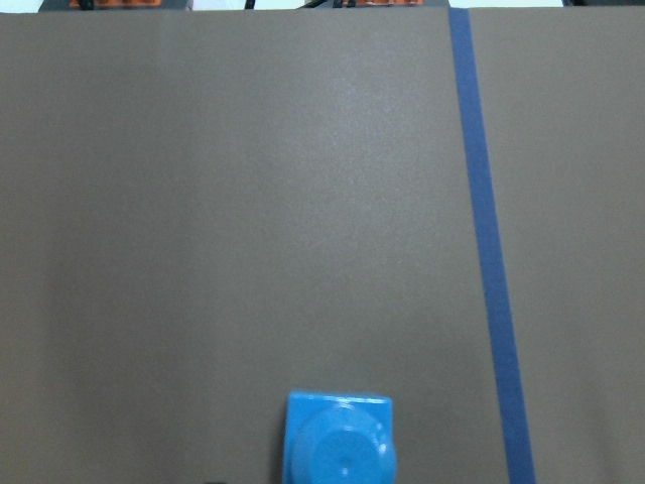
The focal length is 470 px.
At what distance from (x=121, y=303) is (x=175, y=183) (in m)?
0.053

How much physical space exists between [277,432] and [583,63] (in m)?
0.216

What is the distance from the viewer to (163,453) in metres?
0.167

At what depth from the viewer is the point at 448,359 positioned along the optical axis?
182mm

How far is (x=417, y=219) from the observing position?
0.197 meters

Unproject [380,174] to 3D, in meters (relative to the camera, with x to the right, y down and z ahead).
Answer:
(0.024, -0.028, 0.201)

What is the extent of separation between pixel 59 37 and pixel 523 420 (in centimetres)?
25.6

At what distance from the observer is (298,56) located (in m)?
0.215

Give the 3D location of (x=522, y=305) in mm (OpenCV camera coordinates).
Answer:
(81, 26, 189)

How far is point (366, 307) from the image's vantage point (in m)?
0.186

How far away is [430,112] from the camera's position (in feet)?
0.692

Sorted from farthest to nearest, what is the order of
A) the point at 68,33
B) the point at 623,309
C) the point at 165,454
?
the point at 68,33 > the point at 623,309 > the point at 165,454

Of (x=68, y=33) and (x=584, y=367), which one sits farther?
(x=68, y=33)

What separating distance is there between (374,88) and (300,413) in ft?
0.476

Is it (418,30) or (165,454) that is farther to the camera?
(418,30)

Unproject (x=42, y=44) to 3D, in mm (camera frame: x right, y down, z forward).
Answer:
(-127, -89, 210)

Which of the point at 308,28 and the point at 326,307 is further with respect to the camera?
the point at 308,28

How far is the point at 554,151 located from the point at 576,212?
2.9cm

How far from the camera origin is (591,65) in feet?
0.730

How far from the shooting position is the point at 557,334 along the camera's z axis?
187mm

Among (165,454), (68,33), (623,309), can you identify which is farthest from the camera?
(68,33)

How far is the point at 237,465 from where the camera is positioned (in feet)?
0.550

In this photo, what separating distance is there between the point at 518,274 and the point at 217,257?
12.4 cm
